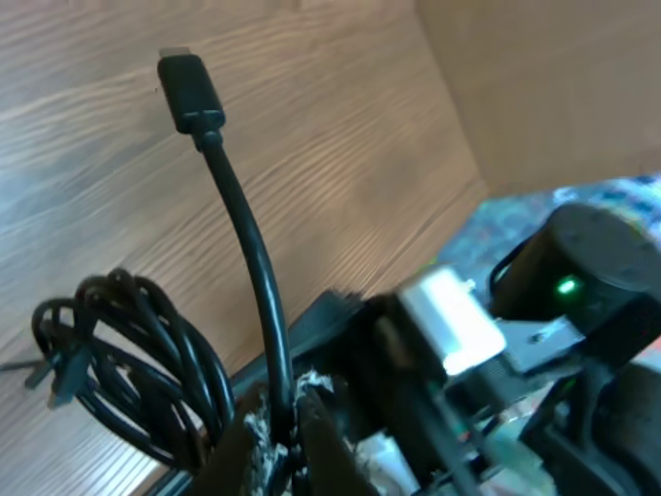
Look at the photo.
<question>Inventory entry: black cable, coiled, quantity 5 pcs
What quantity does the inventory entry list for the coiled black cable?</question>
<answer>5 pcs</answer>
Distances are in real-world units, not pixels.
<question>Say how far the spot at pixel [492, 155] is from the spot at pixel [109, 127]. No need to be exact. Say it as you would aloud.</question>
<answer>Sixty-six centimetres</answer>
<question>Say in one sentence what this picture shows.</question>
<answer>A black cable with a small rectangular plug sticks up in front of a wood-grain surface, with a coiled black cable and dark mechanical parts nearby.</answer>
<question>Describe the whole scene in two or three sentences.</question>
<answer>A black cable ending in a slim metal-tipped plug extends over a brown wood-grain surface, beside a bundle of coiled black cable. On the right is blurry black and silver equipment with a glowing green light. Behind it are a plain tan panel and a multicoloured, mostly blue patterned area.</answer>
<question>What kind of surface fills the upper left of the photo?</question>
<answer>A brown wood-grain surface</answer>
<question>For the log: distance between the spot at pixel [311, 433] and the cardboard wall located at [565, 83]? No need to be exact. Say it as you would aloud.</question>
<answer>Seventy-eight centimetres</answer>
